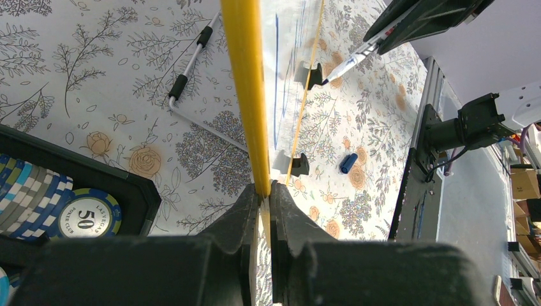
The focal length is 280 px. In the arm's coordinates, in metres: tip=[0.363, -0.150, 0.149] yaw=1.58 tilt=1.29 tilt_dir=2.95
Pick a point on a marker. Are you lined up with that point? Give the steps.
Marker: at (369, 47)
Going straight down, the gripper lands at: (183, 217)
Gap right in the picture ≈ 0.088 m
Gap up in the picture ≈ 0.130 m
Picture right, in the arm's axes = (cos(yaw), sin(yaw)) = (cos(1.58), sin(1.58)) = (-0.009, 1.000)
Picture up, in the arm's axes = (-sin(yaw), cos(yaw)) = (-1.000, -0.009)
Move = gap right × picture right + gap up × picture up = 0.088 × (-0.009, 1.000) + 0.130 × (-1.000, -0.009) = (-0.131, 0.087) m
New position = tip + move = (0.363, -0.150) + (-0.131, 0.087) = (0.232, -0.063) m
Distance to move = √((-0.131)² + 0.087²) = 0.157 m
Lined up (within 0.02 m)? 0.157 ≥ 0.02, so no
